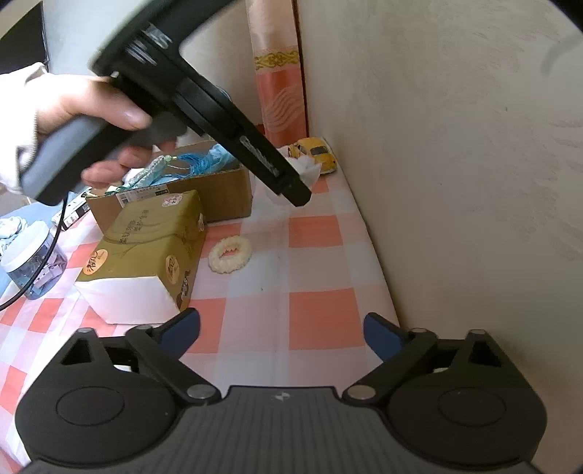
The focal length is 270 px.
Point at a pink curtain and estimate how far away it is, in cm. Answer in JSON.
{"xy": [281, 91], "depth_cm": 76.0}
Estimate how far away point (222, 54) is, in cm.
97.7
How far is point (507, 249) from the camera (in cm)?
8.2
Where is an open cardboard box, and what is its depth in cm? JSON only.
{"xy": [226, 190], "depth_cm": 29.6}
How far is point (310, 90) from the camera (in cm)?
66.3
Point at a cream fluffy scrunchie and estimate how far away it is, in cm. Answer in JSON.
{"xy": [230, 255], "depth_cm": 26.8}
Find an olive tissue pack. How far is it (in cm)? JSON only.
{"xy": [146, 248], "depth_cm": 20.3}
